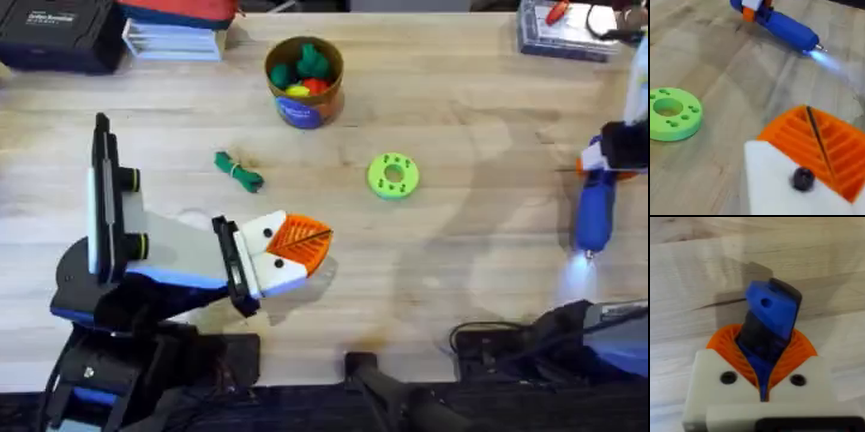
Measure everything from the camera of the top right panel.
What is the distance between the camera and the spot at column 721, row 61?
0.552 m
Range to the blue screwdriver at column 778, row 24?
0.628 m
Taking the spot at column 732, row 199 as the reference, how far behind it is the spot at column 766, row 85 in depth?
0.186 m
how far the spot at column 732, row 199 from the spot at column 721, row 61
0.284 m
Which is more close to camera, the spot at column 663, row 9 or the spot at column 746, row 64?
the spot at column 746, row 64
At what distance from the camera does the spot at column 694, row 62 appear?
0.530 m
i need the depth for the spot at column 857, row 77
0.599 m
